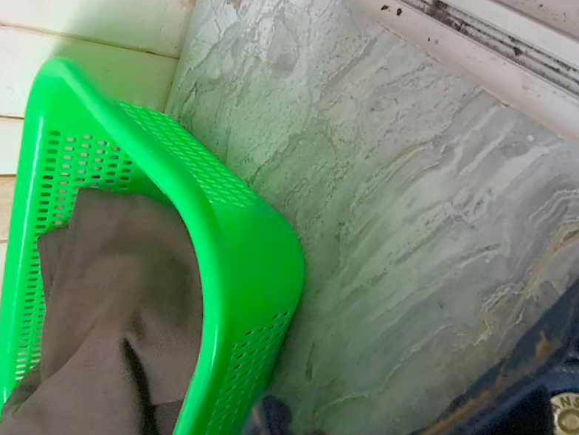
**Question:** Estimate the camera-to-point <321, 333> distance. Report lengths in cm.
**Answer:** 30.1 cm

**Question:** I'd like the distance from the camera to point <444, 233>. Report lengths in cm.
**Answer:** 23.9 cm

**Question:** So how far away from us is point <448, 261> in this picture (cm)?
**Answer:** 23.9 cm

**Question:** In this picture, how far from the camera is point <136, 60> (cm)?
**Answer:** 39.8 cm

